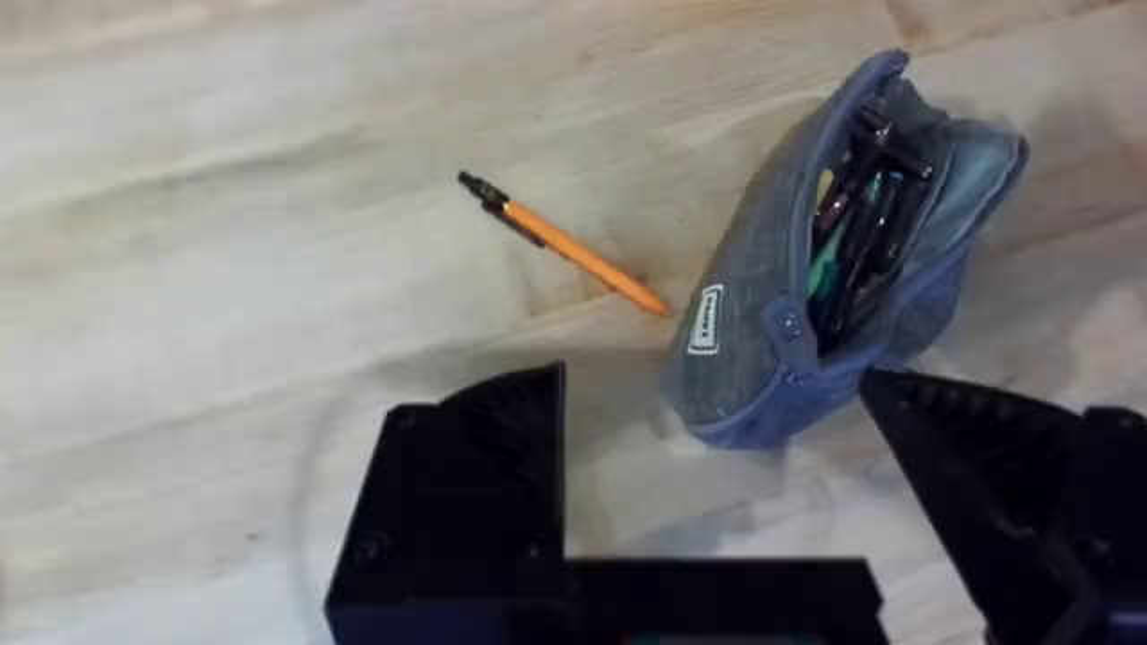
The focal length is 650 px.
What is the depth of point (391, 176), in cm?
38.4
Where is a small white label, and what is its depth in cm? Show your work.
Location: (707, 319)
Opposite edges: (702, 353), (708, 287)
Size in the image = sqrt((708 - 702)**2 + (353 - 287)**2) = 66 px
Actual size ~ 3.7 cm
Distance from the camera = focal length * actual size / size in the image = 650 * 3.7 / 66 = 36.4 cm
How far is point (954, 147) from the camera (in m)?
0.364
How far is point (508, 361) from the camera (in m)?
0.375
